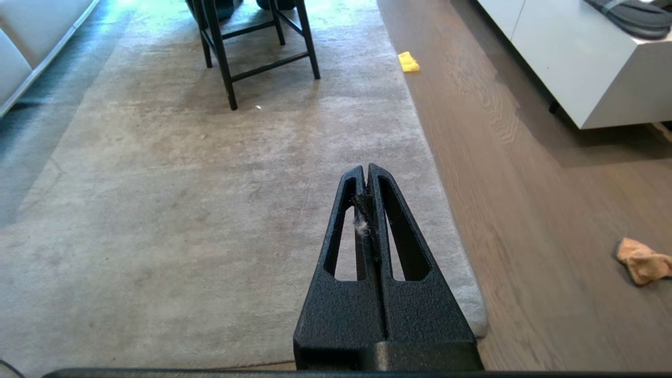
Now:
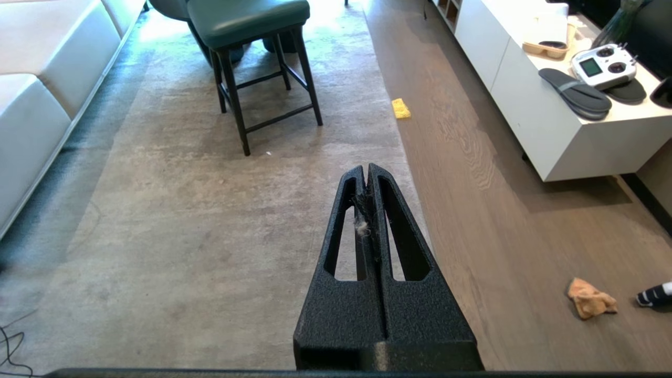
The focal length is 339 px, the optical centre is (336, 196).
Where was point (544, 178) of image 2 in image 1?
[580, 126]
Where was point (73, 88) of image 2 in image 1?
[35, 33]
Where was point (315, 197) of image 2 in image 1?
[311, 151]
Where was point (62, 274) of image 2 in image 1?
[9, 237]
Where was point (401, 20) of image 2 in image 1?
out of view
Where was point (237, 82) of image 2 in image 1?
[224, 33]
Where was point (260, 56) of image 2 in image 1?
[252, 13]
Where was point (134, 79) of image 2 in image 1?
[112, 36]
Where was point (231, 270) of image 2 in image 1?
[208, 230]
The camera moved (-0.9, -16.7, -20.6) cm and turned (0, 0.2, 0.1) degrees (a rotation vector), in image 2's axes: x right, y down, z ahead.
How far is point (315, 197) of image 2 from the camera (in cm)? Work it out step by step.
Same point in image 1: (311, 151)
Lens distortion: small
Corrected for the turn = (311, 151) rotated by (0, -0.2, -0.1) degrees = (310, 151)
Parallax in y = 151 − 197 = -46 px
Pixels from centre = 151 − 196 = -45 px
Depth = (focal length × move down − pixels from centre × move ahead) ÷ parallax = (339 × (-16.7) − (-45) × (-20.6)) ÷ (-46) = (-5661.3 − 927) ÷ (-46) = -6588.3 ÷ (-46) = 143.2 cm
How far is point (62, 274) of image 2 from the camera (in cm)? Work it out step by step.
Same point in image 1: (9, 237)
Lens distortion: small
Corrected for the turn = (9, 237) rotated by (0, -0.2, -0.1) degrees = (7, 238)
Parallax in x = 7 − 62 = -55 px
Pixels from centre = 7 − 336 = -329 px
Depth = (focal length × move right − pixels from centre × move ahead) ÷ parallax = (339 × (-0.9) − (-329) × (-20.6)) ÷ (-55) = (-305.1 − 6777.4) ÷ (-55) = -7082.5 ÷ (-55) = 128.8 cm
